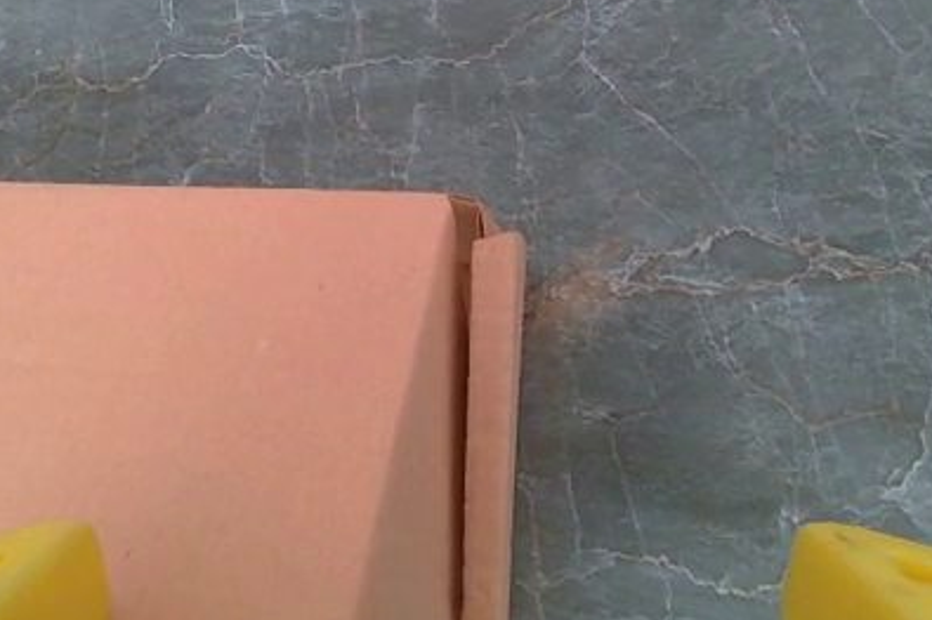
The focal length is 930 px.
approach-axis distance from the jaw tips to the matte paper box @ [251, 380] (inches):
1.0
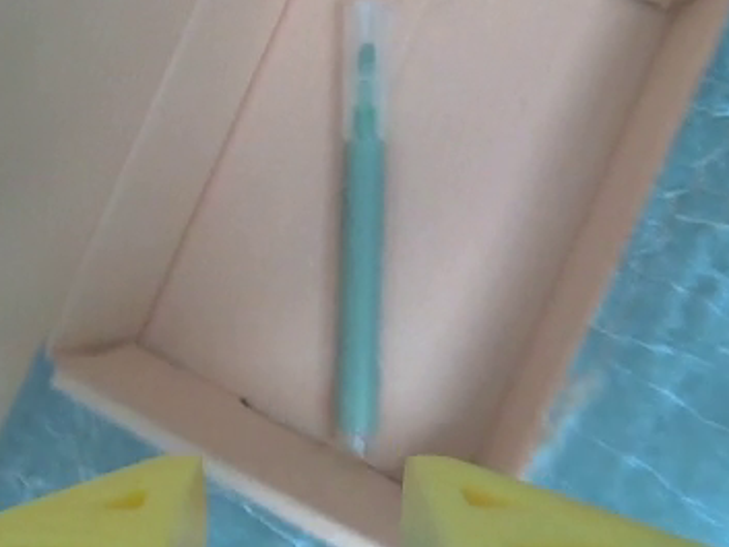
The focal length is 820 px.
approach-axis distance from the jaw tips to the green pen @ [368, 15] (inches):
6.3
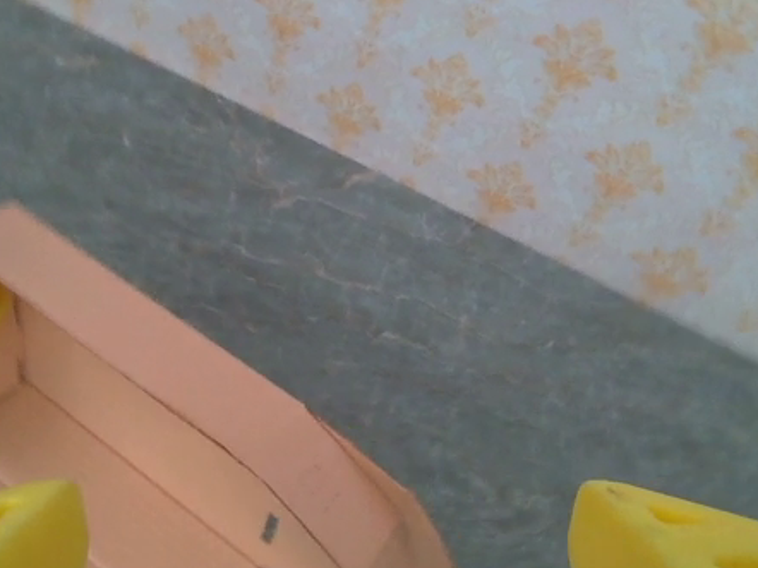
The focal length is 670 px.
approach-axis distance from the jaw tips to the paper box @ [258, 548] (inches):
4.8
